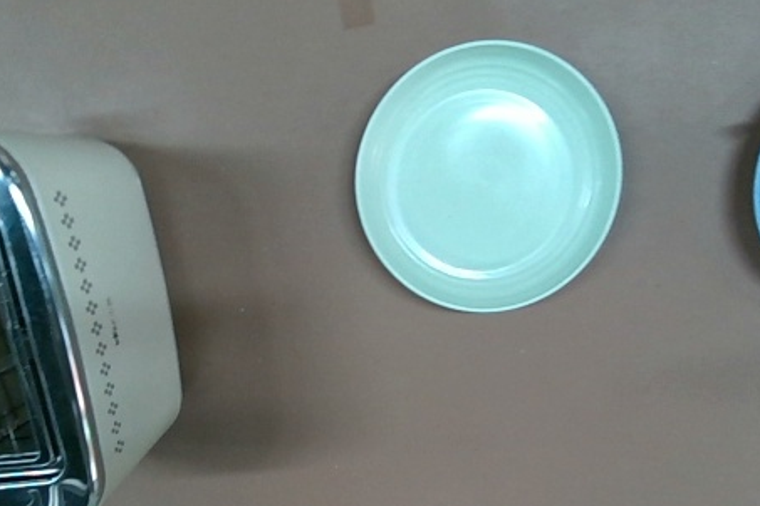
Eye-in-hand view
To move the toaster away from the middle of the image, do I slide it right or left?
Left
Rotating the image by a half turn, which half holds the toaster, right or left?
Right
